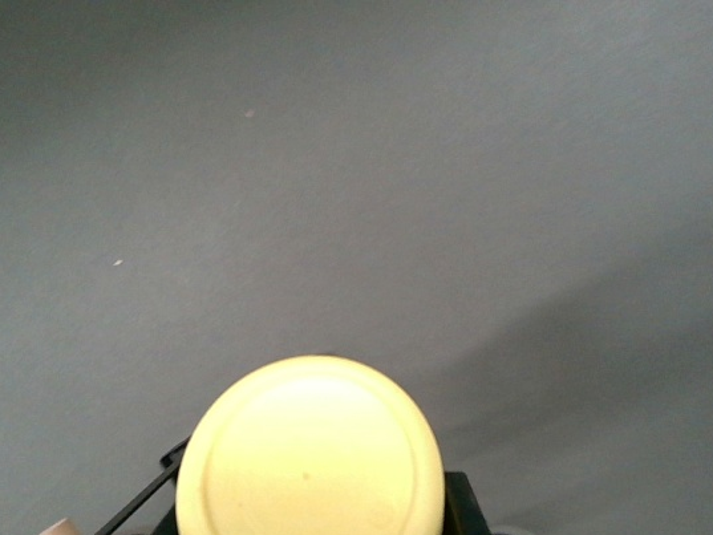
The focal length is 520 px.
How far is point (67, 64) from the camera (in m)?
0.327
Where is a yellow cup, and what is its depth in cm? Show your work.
Position in the image: (311, 485)
Opposite edges: (177, 496), (442, 496)
Size in the image = 442 − 177 = 265 px
True size ≈ 5.9 cm
Depth = focal length × true size ÷ size in the image = 520 × 5.9 ÷ 265 = 11.6 cm
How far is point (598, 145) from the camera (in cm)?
29.5
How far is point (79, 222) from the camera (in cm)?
34.1
